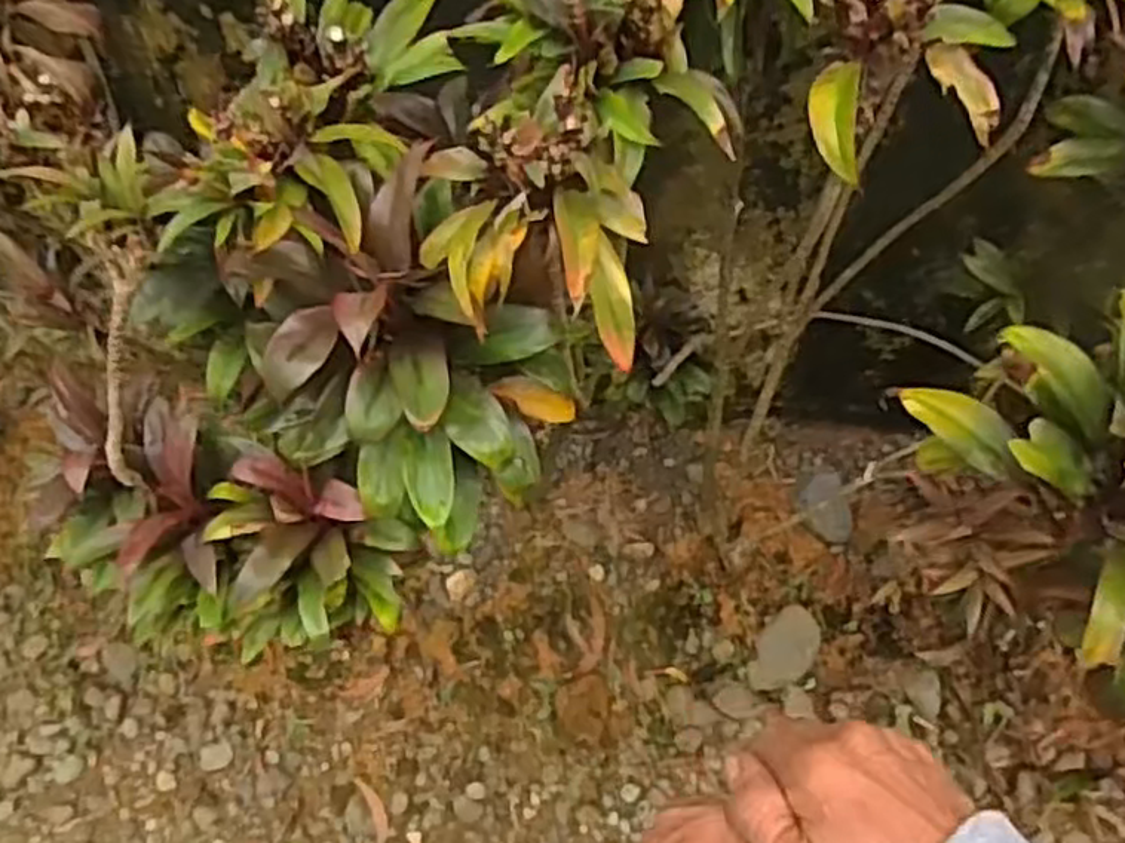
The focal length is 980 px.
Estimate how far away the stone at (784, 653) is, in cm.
132.5
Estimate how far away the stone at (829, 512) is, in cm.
139.0
